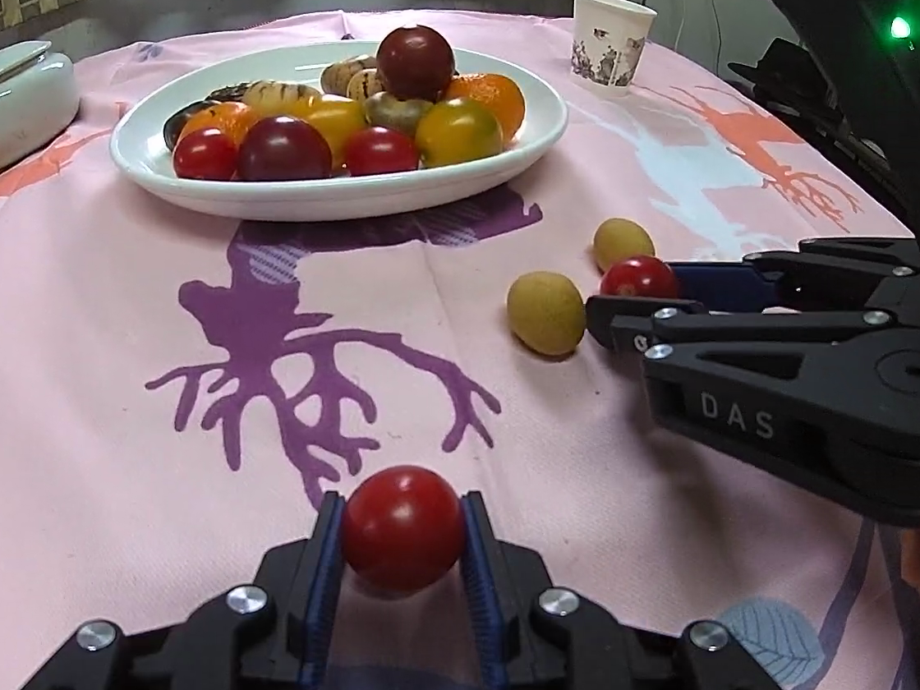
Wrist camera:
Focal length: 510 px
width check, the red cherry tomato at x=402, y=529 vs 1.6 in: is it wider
no
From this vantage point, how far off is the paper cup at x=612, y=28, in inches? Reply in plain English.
The paper cup at x=612, y=28 has a depth from the camera of 11.8 in.
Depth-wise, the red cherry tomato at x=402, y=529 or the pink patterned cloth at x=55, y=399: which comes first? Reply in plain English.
Between the pink patterned cloth at x=55, y=399 and the red cherry tomato at x=402, y=529, the nearer to the camera turns out to be the red cherry tomato.
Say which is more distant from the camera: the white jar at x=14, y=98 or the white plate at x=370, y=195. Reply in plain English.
Between the white jar at x=14, y=98 and the white plate at x=370, y=195, the greater distance from the camera belongs to the white jar.
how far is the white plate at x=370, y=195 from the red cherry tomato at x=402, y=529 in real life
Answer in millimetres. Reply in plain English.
The direct distance between the red cherry tomato at x=402, y=529 and the white plate at x=370, y=195 works out to 123 mm.
